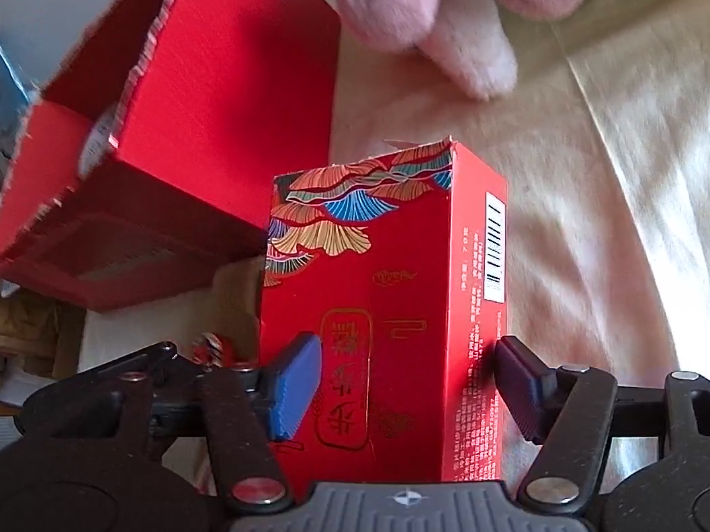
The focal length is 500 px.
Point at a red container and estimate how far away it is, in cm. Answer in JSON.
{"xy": [385, 251], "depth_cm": 13.2}
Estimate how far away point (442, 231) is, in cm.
12.5
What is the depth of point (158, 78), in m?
0.189
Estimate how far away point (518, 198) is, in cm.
20.7
